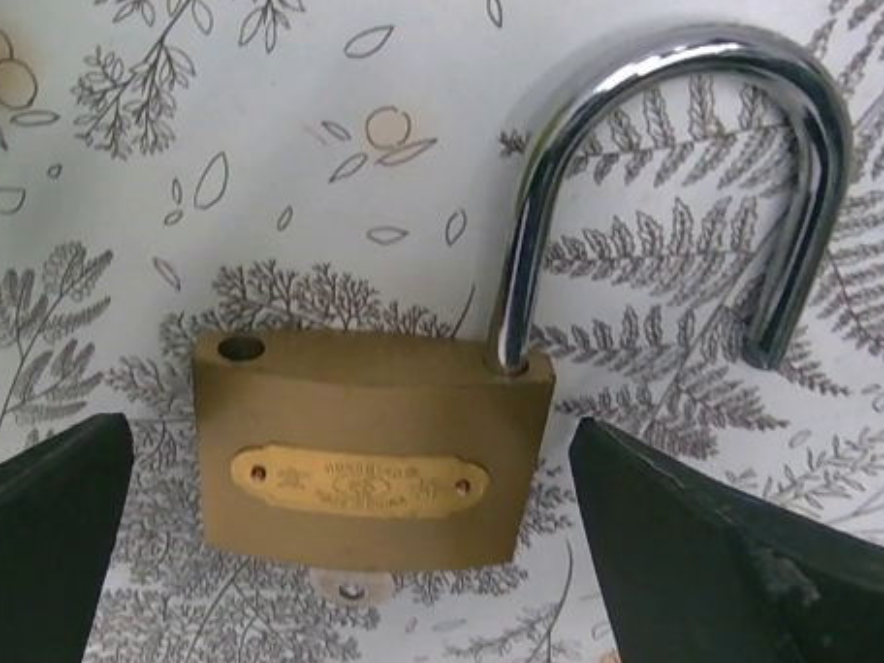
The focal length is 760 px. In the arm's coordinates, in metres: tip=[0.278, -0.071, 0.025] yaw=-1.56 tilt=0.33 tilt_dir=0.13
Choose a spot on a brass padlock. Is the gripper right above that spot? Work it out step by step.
Brass padlock: pixel (363, 448)
Where the gripper would land: (351, 436)
Error right in the picture: about 0.002 m
Error up in the picture: about 0.003 m
Picture right, in the arm's axes = (cos(yaw), sin(yaw)) = (cos(-1.56), sin(-1.56)) = (0.011, -1.000)
Picture up, in the arm's axes = (-sin(yaw), cos(yaw)) = (1.000, 0.011)
Move = error right * picture right + error up * picture up = 0.002 * (0.011, -1.000) + 0.003 * (1.000, 0.011) = (0.003, -0.002) m
New position = tip + move = (0.278, -0.071) + (0.003, -0.002) = (0.281, -0.073) m
Length of the move = sqrt(0.003^2 + (-0.002)^2) = 0.004 m
Lined up (within 0.02 m)? 0.004 < 0.02, so yes
